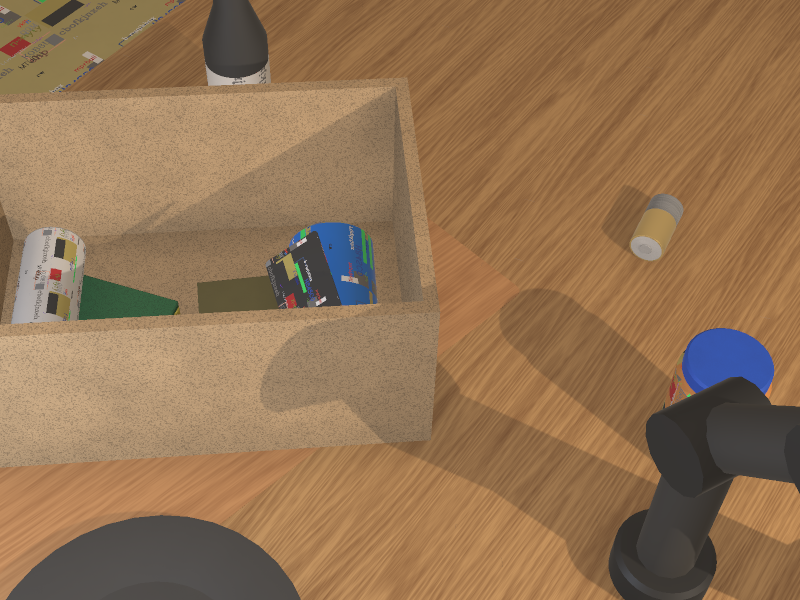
In this photo, does the battery @ x=656, y=227 lie less than 500 millimetres from the point the shot was taken from? Write 1 for yes and 0 for no.
=> 0
i need the depth for the card @ x=303, y=276
Use a full sentence.
=> The card @ x=303, y=276 is at a depth of 956 millimetres.
between pixel x=736, y=374 and pixel x=185, y=305 which is further from camera
Use a full sentence.
=> Of pixel x=736, y=374 and pixel x=185, y=305, the camera is farther from pixel x=185, y=305.
Need to know the nearer one: pixel x=115, y=103 or pixel x=257, y=340. Use a full sentence.
=> Of pixel x=115, y=103 and pixel x=257, y=340, the shallower in depth is pixel x=257, y=340.
Pixel x=787, y=574 closer than 700 millimetres to the lens? Write 1 for yes and 0 for no.
=> 0
